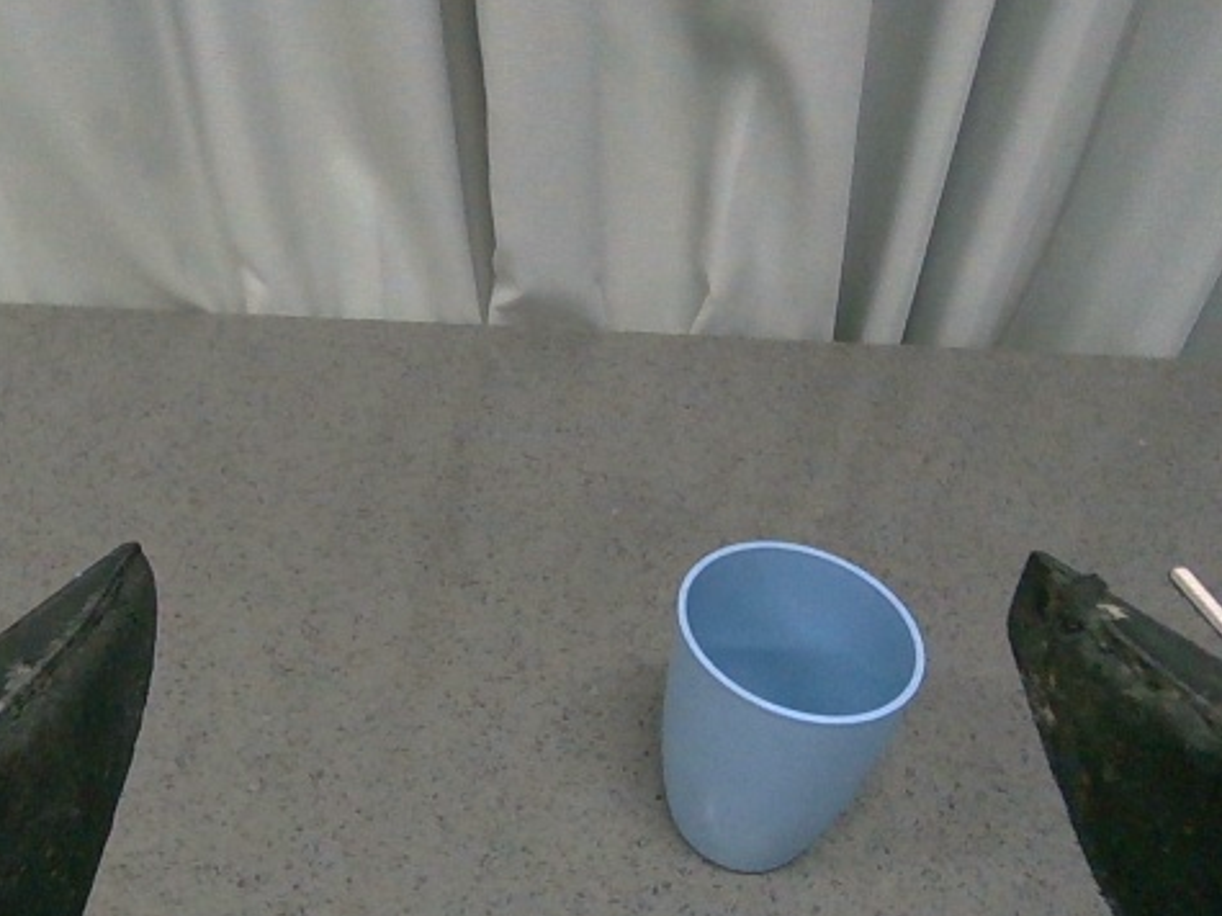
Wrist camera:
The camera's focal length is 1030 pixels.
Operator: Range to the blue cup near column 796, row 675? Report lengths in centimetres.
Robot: 37.7 cm.
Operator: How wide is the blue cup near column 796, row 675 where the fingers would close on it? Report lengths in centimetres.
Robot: 7.0 cm.
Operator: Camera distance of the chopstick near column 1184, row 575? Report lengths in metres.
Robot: 0.534 m.
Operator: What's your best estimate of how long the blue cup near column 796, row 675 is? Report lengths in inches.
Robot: 4.5 in.
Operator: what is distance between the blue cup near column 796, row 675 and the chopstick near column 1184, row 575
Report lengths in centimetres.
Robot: 29.9 cm.
